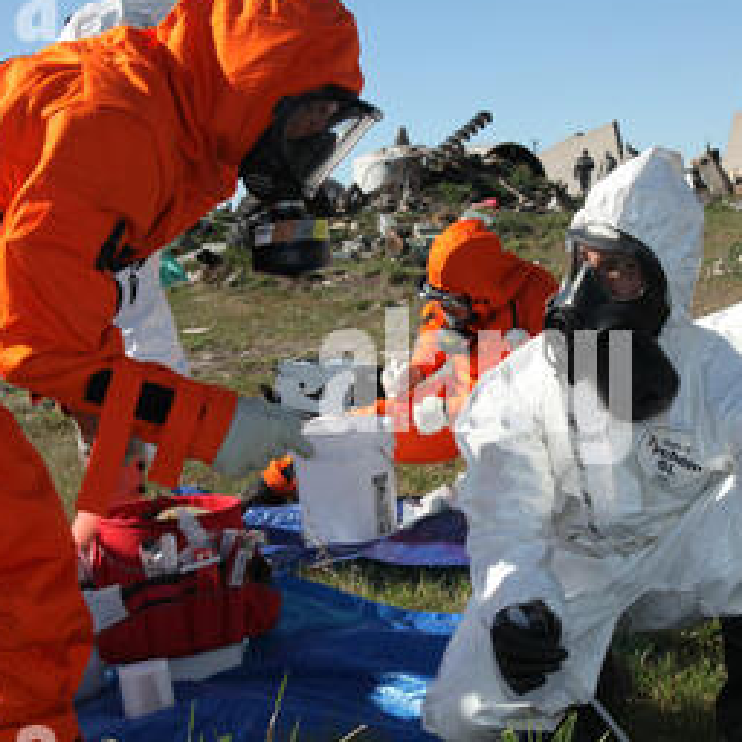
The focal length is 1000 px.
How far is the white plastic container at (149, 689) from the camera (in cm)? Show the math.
Opposite edges: (140, 661), (150, 715)
Physical size ≈ 15.6 cm
Size in the image = √((150 - 140)² + (715 - 661)²) = 55 px
Depth = focal length × physical size / size in the image = 1000 × 15.6 / 55 = 283.6 cm
